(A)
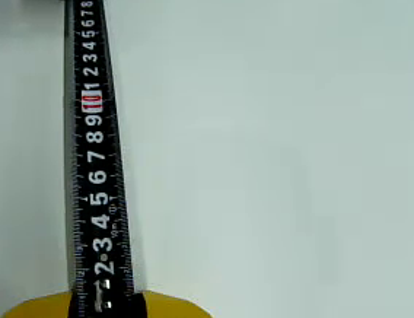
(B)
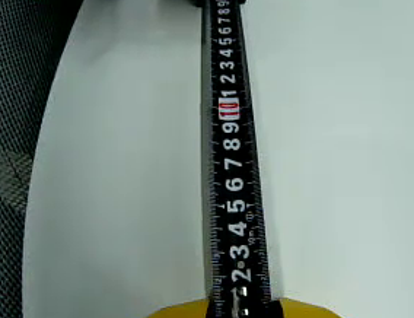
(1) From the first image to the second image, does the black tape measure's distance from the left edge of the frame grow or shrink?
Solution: grow
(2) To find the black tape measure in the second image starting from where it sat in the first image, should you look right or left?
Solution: right
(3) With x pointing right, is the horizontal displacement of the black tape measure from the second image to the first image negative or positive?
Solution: negative
